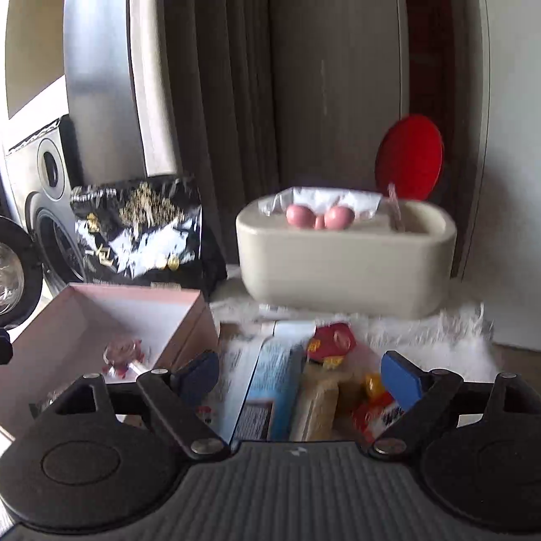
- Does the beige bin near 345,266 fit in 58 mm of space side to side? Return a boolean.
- False
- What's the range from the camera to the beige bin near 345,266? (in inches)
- Approx. 11.9 in.
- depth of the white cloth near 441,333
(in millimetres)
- Approx. 298 mm.
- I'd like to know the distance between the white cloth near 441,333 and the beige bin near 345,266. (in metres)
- Approx. 0.124 m.
